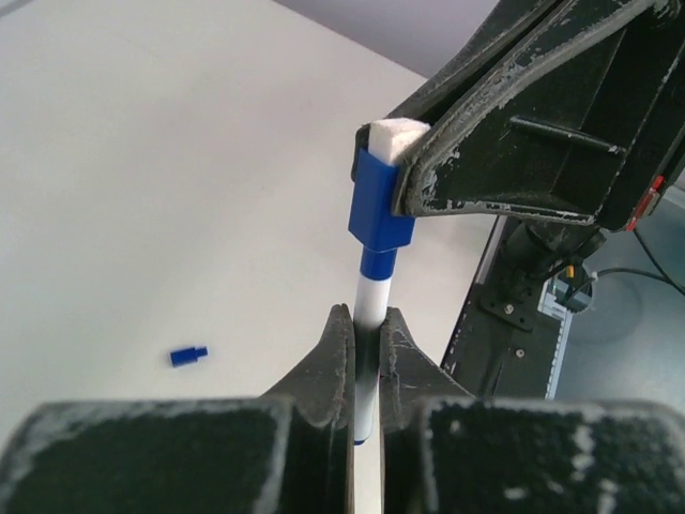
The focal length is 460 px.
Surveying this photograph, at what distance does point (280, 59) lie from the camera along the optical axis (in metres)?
0.696

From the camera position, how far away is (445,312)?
1.751 ft

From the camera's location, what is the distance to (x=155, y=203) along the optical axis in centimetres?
53.7

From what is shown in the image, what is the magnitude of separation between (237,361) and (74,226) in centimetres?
22.9

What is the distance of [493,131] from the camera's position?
0.427 feet

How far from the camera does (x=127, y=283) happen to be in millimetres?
486

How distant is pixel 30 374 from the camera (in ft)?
1.408

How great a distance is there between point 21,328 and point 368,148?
0.463 m

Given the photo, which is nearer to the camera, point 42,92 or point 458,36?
point 42,92

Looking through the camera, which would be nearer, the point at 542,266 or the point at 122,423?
the point at 122,423

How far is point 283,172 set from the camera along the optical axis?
0.591 metres

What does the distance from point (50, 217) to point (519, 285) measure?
1.750 feet

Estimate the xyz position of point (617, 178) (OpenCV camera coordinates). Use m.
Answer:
(0.087, -0.025, 0.139)

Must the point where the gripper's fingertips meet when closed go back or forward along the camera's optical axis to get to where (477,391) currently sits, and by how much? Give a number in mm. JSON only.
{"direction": "forward", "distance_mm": 340}

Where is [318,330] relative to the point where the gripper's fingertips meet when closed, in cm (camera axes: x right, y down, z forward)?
(-3.4, 6.0, 34.7)

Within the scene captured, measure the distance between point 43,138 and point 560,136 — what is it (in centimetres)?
59.6

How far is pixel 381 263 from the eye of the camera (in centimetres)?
11.6

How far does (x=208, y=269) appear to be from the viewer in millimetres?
509

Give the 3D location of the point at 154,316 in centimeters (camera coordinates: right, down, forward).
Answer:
(-18.7, 6.0, 47.4)

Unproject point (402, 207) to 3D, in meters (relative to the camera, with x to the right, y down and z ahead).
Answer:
(0.015, -0.012, 0.108)

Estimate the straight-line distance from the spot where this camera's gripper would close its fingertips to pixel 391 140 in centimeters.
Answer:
6.4

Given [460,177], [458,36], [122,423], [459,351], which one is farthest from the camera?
[458,36]

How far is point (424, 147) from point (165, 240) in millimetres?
463

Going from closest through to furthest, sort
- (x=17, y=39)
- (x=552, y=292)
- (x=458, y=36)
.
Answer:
(x=552, y=292) → (x=17, y=39) → (x=458, y=36)

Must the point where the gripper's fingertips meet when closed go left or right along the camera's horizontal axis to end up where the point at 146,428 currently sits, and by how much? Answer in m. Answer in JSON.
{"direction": "left", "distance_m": 0.024}

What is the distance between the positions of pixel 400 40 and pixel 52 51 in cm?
50.9

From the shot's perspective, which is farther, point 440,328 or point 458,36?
point 458,36
